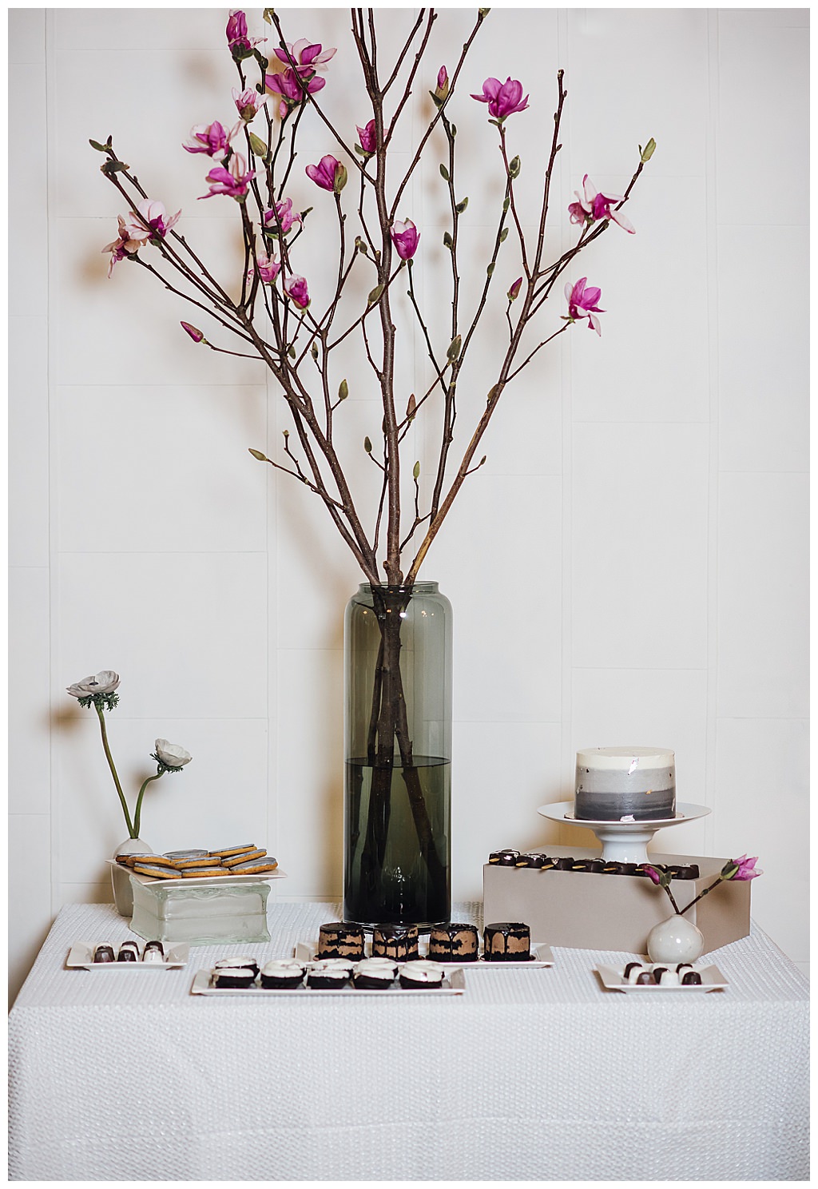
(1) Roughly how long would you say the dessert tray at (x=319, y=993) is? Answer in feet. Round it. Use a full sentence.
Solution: Lengthwise, the dessert tray at (x=319, y=993) comes in at around 1 ft.
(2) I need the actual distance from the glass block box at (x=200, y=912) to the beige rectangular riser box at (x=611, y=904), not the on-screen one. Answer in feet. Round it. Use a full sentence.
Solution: The glass block box at (x=200, y=912) and the beige rectangular riser box at (x=611, y=904) are 2 ft apart.
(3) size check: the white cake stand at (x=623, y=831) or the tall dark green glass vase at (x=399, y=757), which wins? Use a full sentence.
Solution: Measured along its longest side, the larger of the white cake stand at (x=623, y=831) and the tall dark green glass vase at (x=399, y=757) is the tall dark green glass vase.
